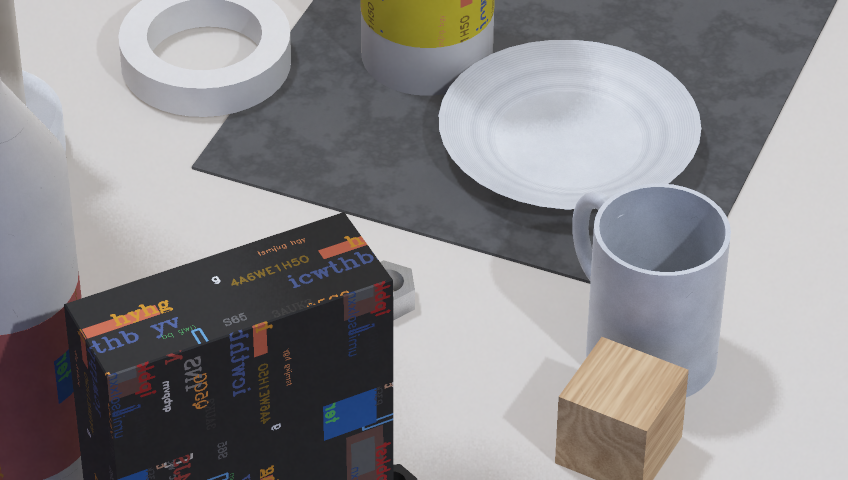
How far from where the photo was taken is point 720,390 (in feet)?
5.439

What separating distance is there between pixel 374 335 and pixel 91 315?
0.147 metres

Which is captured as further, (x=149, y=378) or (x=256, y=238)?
(x=256, y=238)

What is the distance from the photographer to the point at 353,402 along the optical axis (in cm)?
147.6

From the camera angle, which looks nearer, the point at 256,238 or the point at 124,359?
the point at 124,359

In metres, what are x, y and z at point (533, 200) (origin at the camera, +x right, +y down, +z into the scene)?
(0.068, -0.025, 1.750)

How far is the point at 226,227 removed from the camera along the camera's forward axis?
176.0 cm

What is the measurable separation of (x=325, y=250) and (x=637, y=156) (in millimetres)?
407

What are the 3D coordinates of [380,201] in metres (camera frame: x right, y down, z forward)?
(-0.027, -0.024, 1.775)

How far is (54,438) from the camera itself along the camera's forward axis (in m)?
1.534

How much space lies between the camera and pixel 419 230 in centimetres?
175.5

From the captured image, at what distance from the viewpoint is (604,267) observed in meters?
1.602

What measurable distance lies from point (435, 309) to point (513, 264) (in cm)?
6.3

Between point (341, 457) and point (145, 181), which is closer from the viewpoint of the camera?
point (341, 457)

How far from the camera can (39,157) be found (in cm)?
142.7

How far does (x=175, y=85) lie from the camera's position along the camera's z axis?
1.820 m

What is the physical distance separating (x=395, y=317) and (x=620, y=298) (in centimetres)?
16.0
